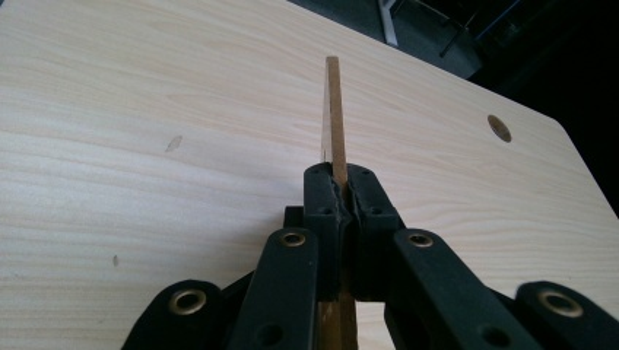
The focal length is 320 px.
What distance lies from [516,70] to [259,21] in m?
1.610

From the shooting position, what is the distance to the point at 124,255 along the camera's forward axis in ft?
0.548

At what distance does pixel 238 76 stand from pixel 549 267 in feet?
1.296

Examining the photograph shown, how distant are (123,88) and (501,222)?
0.386m

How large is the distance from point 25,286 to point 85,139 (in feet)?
0.273

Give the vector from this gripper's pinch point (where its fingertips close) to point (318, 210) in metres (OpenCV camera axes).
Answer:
(-0.007, 0.002, -0.032)

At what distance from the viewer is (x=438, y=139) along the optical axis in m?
0.373

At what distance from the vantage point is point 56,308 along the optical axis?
145 mm

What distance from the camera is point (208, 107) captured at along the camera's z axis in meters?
0.238

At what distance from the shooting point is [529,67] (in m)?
1.470

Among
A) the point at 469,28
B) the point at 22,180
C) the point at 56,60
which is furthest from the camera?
the point at 469,28

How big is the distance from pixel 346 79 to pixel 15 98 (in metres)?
0.270

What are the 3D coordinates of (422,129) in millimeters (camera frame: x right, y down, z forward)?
(131, -54, 366)

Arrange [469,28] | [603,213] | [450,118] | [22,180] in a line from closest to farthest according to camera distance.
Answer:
[22,180] < [450,118] < [603,213] < [469,28]

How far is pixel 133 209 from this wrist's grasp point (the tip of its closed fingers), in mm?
129

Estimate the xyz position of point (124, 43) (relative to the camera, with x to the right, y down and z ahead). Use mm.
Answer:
(-135, -97, 230)

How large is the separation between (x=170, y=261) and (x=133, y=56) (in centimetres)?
15.3

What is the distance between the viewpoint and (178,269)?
17.7 cm

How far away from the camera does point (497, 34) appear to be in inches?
92.51

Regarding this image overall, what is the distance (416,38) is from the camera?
6.982 ft

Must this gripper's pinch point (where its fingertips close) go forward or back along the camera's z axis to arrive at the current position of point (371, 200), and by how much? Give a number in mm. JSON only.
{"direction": "back", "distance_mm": 26}

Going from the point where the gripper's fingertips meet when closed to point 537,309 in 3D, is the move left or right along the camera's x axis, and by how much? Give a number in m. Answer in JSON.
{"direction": "right", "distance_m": 0.031}

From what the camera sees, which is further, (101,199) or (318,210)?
(101,199)

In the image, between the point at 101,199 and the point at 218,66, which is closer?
the point at 101,199

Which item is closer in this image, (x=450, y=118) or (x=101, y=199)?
(x=101, y=199)

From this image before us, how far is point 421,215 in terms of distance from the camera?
295mm

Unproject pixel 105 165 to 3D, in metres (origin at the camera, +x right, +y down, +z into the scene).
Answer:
(-0.119, -0.006, 0.184)
